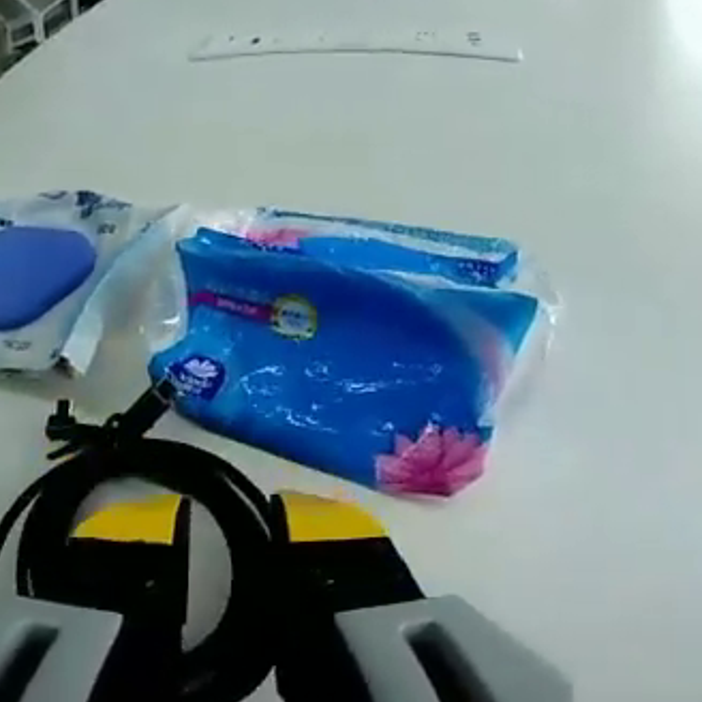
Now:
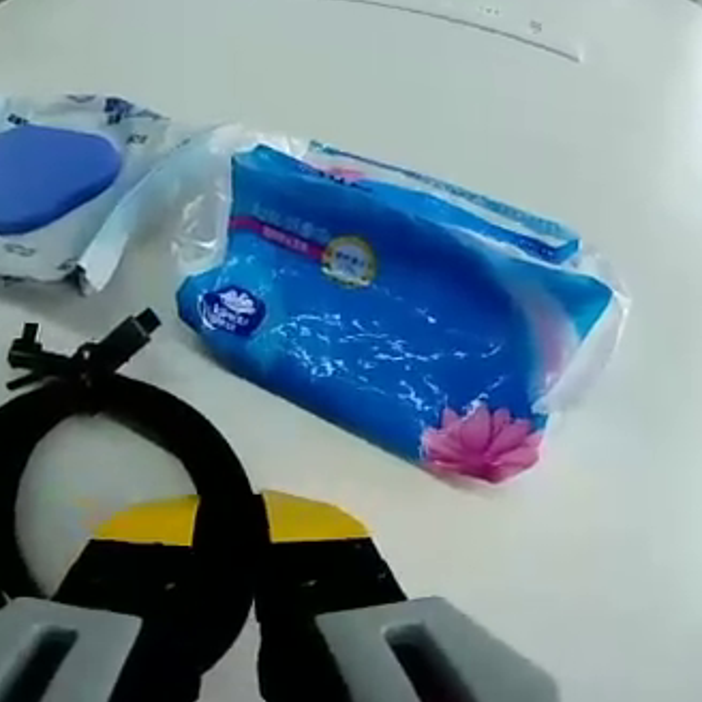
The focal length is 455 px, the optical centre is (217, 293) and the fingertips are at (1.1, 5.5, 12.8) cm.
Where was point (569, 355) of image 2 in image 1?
[507, 368]
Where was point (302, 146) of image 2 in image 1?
[249, 215]
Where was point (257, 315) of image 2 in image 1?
[219, 377]
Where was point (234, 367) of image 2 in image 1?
[207, 424]
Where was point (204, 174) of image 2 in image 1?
[164, 256]
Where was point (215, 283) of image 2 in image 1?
[180, 355]
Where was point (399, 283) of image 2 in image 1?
[340, 329]
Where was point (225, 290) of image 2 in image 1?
[189, 359]
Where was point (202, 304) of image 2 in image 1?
[169, 375]
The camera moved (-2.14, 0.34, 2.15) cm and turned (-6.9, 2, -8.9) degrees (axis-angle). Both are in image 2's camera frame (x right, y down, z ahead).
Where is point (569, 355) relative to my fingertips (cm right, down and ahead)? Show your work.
Same point in image 1: (507, 368)
Lens distortion: too large to triangulate
Depth by eye ~ 10.3 cm
Right of the camera ~ 10.4 cm
Down from the camera ~ 1.8 cm
From the fingertips = (right, down, depth) - fingertips = (10.4, 1.8, 10.3) - (1.1, 5.5, 12.8) = (9.3, -3.7, -2.5) cm
Between the fingers? no
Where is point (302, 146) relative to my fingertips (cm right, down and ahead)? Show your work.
Same point in image 1: (249, 215)
Lens distortion: small
Without the rotation = (249, 215) rotated by (6.9, -2, 8.9) degrees = (250, 162)
Parallax in x = 250 - 302 = -52 px
Pixels from centre = 250 - 217 = 33 px
Depth = (focal length * move right - pixels from centre * move ahead) / parallax = (455 * (-2.14) - 33 * 2.15) / (-52) = (-973.7 - 70.95) / (-52) = -1044.65 / (-52) = 20.1 cm
Right of the camera ~ 4.0 cm
Down from the camera ~ -6.8 cm
From the fingertips = (right, down, depth) - fingertips = (4.0, -6.8, 20.1) - (1.1, 5.5, 12.8) = (2.9, -12.3, 7.3) cm
Between the fingers? no
